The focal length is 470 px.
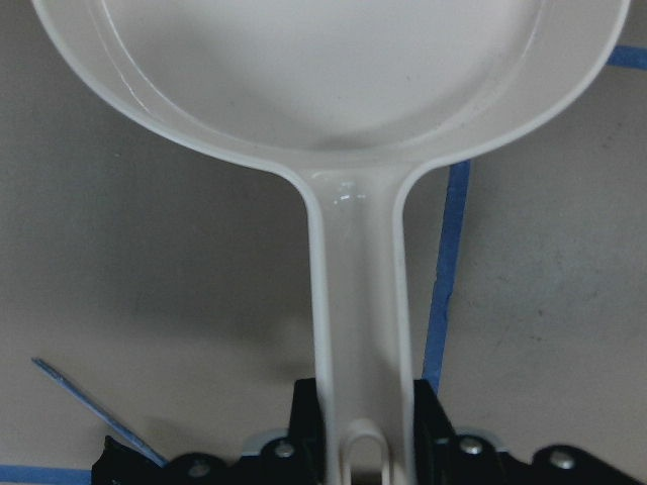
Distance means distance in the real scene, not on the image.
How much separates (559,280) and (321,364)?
0.16 m

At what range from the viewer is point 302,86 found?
0.21 metres

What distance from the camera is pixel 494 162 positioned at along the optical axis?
0.758 feet

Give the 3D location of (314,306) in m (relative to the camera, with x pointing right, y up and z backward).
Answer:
(-0.004, -0.020, -0.148)

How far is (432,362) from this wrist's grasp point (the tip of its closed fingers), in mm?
93

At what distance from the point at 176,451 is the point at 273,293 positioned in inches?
3.82

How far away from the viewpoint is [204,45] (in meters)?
0.20

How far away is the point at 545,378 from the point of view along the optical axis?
0.25m

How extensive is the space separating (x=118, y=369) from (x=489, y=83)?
8.69 inches

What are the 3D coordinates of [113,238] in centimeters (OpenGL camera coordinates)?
(-10.2, 0.3, -22.5)

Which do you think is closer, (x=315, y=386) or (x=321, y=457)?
(x=321, y=457)

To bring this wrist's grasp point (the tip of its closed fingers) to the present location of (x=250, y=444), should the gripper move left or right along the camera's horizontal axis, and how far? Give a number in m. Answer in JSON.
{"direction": "left", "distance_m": 0.031}

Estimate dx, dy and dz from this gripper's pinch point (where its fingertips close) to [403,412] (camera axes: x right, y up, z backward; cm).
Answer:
(1.1, 0.7, 2.1)

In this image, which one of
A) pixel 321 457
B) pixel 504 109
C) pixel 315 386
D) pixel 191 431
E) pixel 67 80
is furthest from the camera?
pixel 191 431

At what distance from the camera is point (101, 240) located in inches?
8.85

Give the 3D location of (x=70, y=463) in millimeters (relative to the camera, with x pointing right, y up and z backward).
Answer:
(-131, -112, -239)

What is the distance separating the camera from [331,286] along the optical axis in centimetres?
14.9

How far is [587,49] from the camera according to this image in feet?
0.56

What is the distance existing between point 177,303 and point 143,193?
0.183 feet

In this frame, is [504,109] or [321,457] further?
[504,109]

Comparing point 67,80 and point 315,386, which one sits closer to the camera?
point 315,386

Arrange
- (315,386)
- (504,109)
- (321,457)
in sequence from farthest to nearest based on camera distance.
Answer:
(504,109)
(315,386)
(321,457)

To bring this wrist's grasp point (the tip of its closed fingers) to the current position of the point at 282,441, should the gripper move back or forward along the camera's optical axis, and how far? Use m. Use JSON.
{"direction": "back", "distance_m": 0.045}

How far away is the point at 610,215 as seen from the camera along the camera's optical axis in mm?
238

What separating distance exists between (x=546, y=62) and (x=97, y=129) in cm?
19.7

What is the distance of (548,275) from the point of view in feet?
0.79

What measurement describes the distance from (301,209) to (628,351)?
18.9 centimetres
